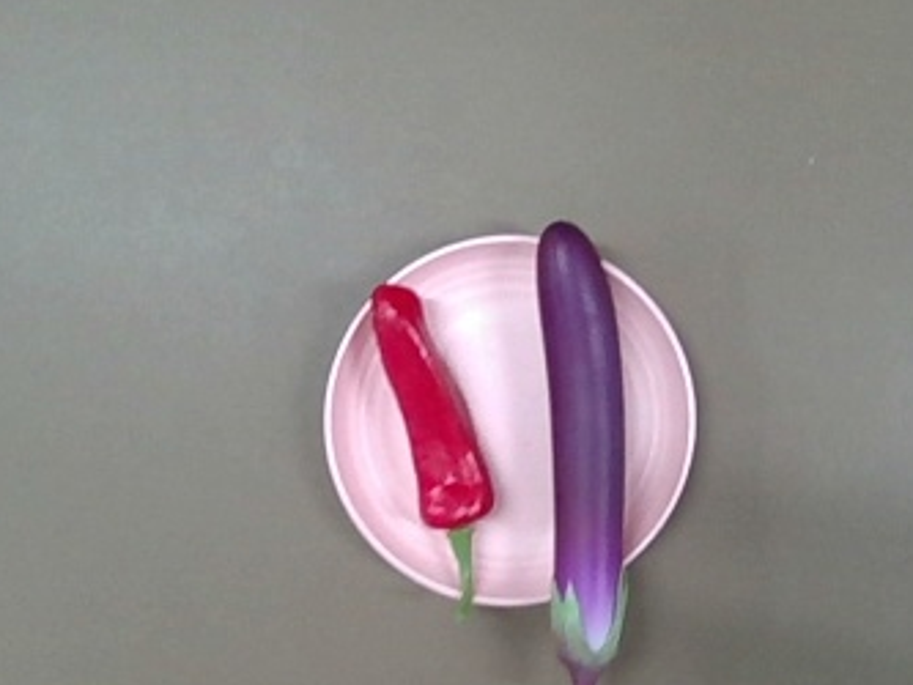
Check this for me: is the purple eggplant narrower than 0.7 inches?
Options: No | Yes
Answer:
No
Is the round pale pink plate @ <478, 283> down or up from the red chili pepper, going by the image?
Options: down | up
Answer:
up
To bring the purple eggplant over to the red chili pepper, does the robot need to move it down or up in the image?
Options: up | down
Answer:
down
